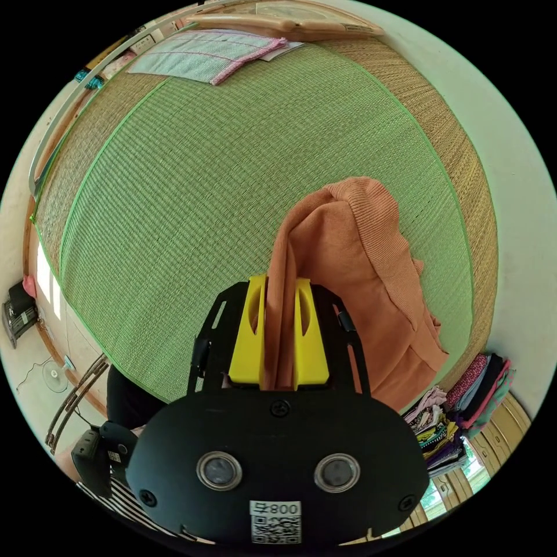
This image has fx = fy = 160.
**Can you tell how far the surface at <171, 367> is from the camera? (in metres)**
about 0.192 m

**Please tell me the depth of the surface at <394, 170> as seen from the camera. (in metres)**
about 0.143 m

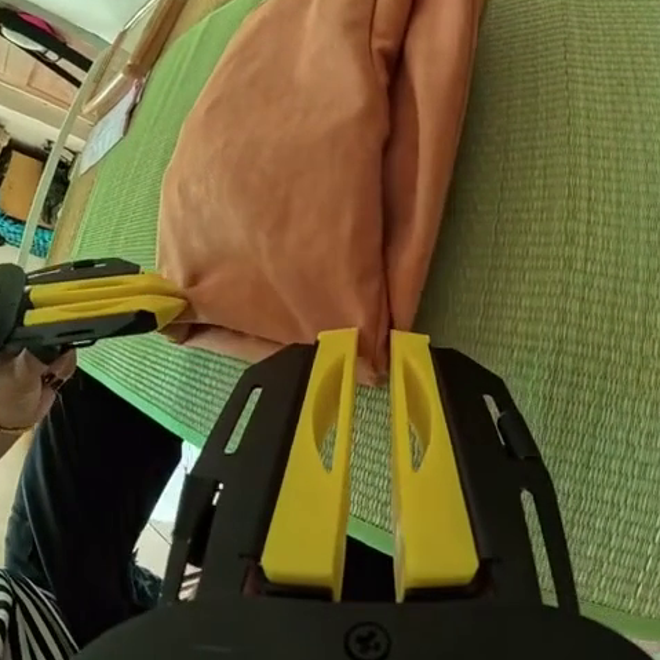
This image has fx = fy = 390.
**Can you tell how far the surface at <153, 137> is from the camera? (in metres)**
about 0.618 m

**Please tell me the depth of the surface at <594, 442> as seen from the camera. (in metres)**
about 0.159 m

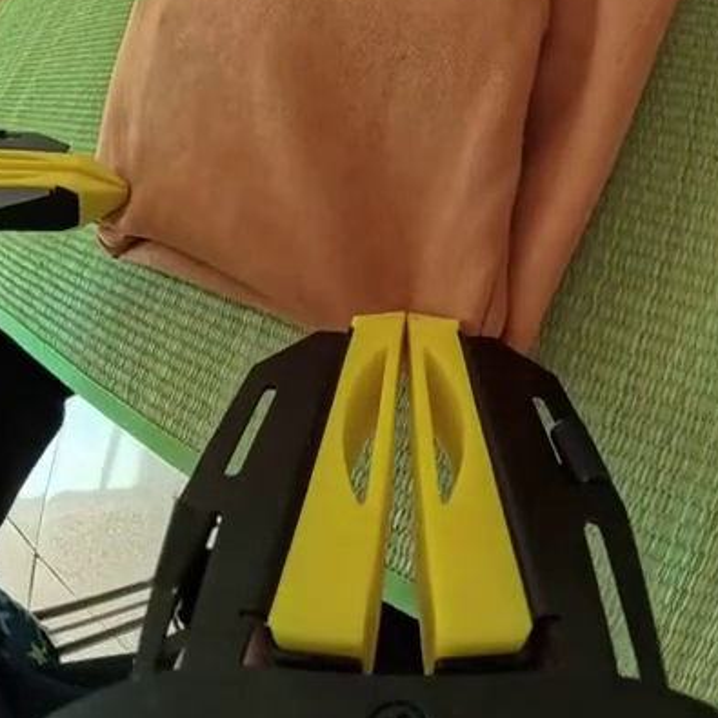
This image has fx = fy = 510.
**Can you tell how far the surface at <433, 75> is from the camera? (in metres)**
about 0.158 m

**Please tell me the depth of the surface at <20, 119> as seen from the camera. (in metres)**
about 0.425 m

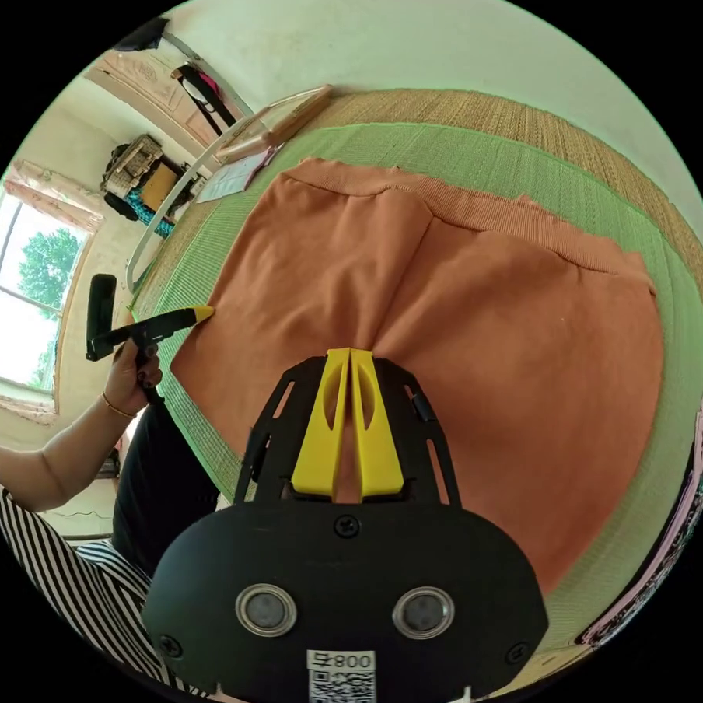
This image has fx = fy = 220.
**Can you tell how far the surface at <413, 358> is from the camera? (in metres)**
about 0.164 m

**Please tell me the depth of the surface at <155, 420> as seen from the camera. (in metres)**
about 0.283 m

